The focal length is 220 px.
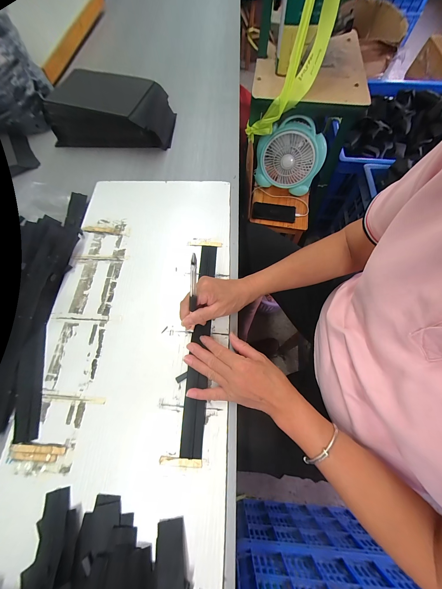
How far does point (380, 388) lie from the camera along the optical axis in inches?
9.75

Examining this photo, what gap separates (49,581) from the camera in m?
0.252

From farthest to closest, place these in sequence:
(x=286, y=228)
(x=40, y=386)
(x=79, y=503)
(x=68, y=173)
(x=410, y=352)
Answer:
(x=286, y=228)
(x=68, y=173)
(x=40, y=386)
(x=79, y=503)
(x=410, y=352)

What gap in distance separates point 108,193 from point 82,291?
0.794ft

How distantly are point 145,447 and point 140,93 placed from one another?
0.778m

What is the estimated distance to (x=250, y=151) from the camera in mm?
620

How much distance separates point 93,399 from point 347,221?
1.199 meters

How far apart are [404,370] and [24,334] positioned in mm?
520

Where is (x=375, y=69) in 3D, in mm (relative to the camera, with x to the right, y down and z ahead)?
(825, -1205, 1198)

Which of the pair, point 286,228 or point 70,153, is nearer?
point 70,153

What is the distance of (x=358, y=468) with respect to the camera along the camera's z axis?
0.277 m

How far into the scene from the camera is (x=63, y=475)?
0.306 m

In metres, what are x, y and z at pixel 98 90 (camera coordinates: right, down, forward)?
(-0.316, -0.525, 0.575)

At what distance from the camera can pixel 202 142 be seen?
0.570 metres

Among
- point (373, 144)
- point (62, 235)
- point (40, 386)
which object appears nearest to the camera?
point (40, 386)

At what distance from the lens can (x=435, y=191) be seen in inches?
7.88

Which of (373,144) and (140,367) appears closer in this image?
(140,367)

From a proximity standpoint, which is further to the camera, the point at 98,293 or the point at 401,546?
the point at 98,293

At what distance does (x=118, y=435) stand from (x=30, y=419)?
0.439ft

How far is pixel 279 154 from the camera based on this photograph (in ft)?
2.661

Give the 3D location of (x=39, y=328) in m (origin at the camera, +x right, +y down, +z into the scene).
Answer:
(-0.302, 0.057, 0.373)

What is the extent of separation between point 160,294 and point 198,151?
1.315 feet

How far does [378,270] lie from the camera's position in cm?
25.0
